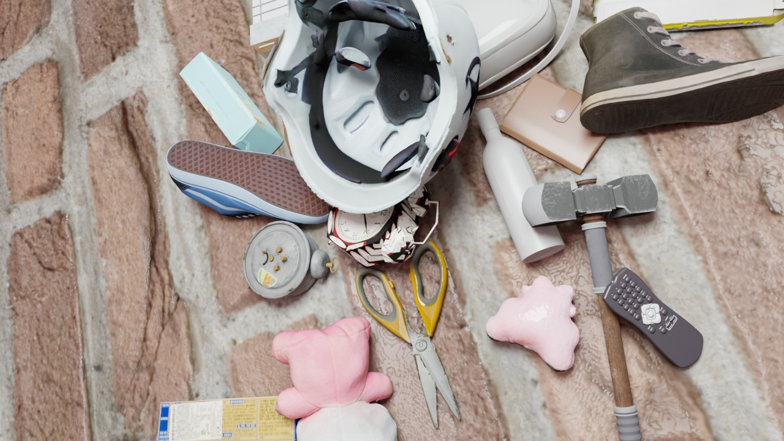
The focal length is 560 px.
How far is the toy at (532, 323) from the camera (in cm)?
62.9
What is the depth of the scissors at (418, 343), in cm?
69.4
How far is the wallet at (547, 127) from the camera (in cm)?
69.2
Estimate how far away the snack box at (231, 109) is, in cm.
83.7
